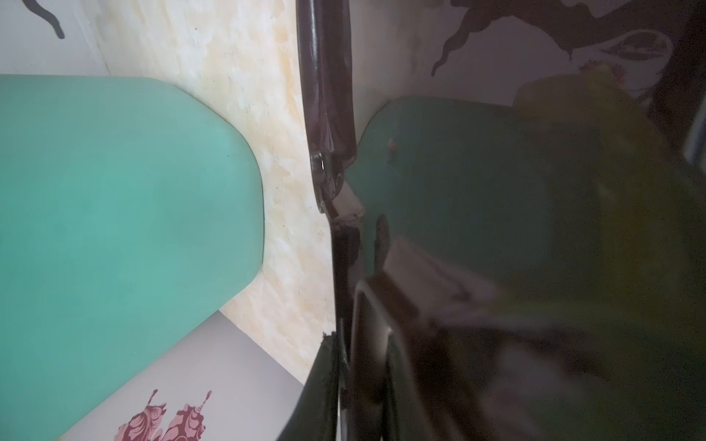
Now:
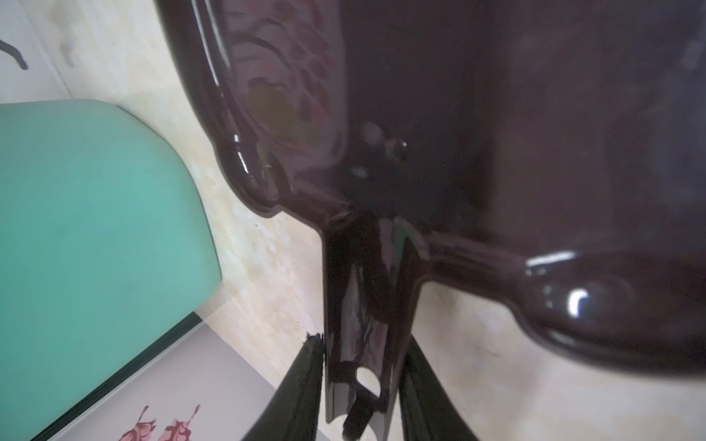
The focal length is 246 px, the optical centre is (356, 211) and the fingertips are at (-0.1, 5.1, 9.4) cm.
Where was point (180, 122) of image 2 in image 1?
[263, 112]
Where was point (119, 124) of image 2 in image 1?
[185, 107]
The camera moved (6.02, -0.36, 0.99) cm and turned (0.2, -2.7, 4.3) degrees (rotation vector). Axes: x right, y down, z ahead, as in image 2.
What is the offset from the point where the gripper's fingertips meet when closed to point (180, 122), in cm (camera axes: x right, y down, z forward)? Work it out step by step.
Match in image 1: (263, 112)
Lens distortion: small
Without the rotation = (263, 112) rotated by (-0.2, 2.7, -4.3) degrees = (269, 121)
Shift in x = 269 − 180 = 89 px
Pixels from centre = 269 − 356 = -87 px
Depth = (focal length × move right − pixels from centre × move ahead) / shift = (246 × 6.02 − (-87) × 0.99) / 89 = (1480.92 − (-86.13)) / 89 = 1567.05 / 89 = 17.6 cm
Right of the camera ≈ -12.6 cm
Down from the camera ≈ -5.9 cm
From the fingertips = (right, down, depth) − fingertips = (-12.6, -5.9, 17.6) − (-0.1, 5.1, 9.4) = (-12.5, -11.0, 8.2) cm
Would closing now pinch that exact spot? no
